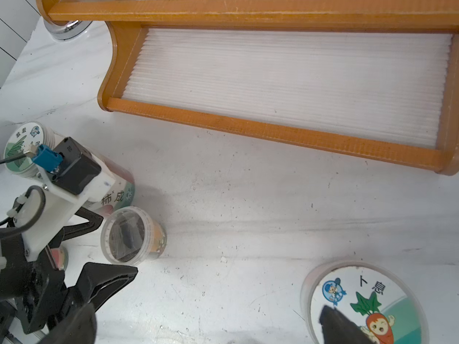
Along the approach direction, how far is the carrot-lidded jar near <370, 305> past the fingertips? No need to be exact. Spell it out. seventy millimetres
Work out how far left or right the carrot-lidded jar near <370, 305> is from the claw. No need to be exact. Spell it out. one hundred twenty-seven millimetres to the right
